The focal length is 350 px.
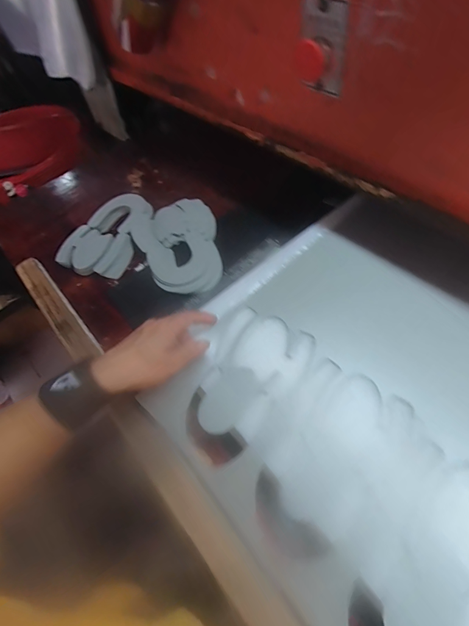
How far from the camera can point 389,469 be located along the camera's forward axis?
1.040ft

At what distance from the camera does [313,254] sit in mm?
479

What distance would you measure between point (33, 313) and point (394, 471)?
1.284 meters

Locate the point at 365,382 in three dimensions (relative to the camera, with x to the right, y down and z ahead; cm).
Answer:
(13.9, 7.4, 37.1)

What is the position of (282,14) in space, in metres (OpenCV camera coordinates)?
(0.056, -0.346, 0.408)

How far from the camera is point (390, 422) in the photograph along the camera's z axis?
13.42 inches

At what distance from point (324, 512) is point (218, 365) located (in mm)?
178

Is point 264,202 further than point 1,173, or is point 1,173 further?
point 1,173

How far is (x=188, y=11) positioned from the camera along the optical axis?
1.651ft

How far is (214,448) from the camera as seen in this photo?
1.177ft

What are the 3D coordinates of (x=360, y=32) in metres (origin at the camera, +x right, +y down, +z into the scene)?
(0.123, -0.273, 0.341)

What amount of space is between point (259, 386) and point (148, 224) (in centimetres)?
36.9

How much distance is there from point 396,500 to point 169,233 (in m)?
0.471

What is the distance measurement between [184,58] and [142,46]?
0.229 ft

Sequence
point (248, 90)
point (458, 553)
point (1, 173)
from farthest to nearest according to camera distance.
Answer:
point (1, 173) → point (248, 90) → point (458, 553)

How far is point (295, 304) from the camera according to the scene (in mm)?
436

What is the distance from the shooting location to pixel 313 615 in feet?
0.907

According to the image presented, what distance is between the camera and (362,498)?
30.8 cm

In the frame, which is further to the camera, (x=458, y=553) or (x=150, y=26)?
(x=150, y=26)

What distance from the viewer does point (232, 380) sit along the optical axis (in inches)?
15.50

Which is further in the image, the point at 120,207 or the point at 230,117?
the point at 120,207

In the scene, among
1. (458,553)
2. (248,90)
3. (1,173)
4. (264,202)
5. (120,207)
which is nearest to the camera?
(458,553)

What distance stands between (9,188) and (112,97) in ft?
1.111
